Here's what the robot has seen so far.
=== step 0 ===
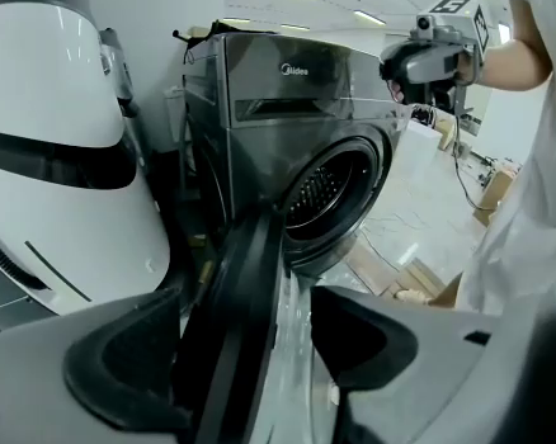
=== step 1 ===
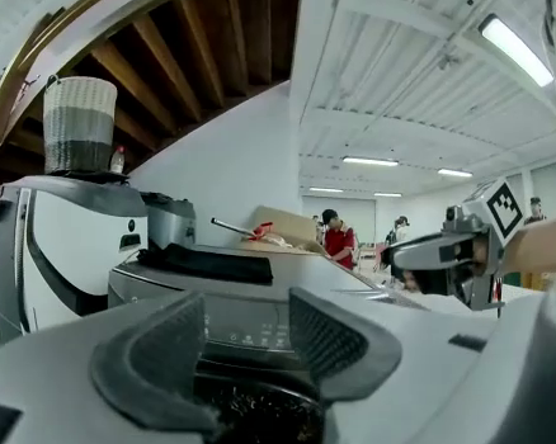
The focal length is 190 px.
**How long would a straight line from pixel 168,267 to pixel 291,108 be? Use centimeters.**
about 211.5 cm

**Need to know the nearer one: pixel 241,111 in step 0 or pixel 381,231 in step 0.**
pixel 241,111 in step 0

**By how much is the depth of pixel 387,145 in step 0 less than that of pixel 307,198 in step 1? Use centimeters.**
477.9 cm

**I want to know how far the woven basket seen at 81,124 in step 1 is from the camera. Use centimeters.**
about 48.1 cm

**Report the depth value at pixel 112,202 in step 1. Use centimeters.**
about 54.8 cm

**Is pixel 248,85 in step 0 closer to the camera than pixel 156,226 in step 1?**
yes

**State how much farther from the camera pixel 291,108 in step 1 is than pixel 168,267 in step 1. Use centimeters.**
about 153.4 cm

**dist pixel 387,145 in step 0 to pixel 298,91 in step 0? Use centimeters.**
about 36.8 cm

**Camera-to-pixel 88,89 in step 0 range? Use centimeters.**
about 20.4 cm

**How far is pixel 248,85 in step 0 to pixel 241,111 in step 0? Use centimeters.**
about 3.8 cm

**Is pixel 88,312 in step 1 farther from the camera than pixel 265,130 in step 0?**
yes

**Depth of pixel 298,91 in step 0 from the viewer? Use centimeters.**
about 26.8 cm

